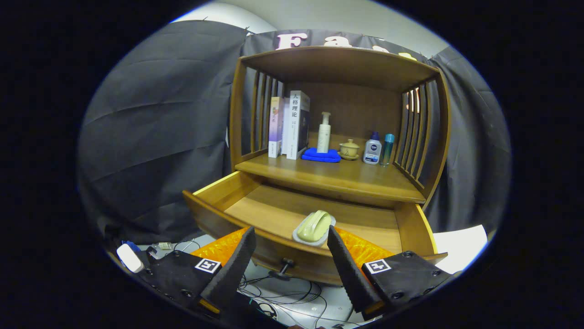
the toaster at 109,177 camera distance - toaster not found
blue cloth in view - yes
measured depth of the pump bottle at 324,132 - 53.5 cm
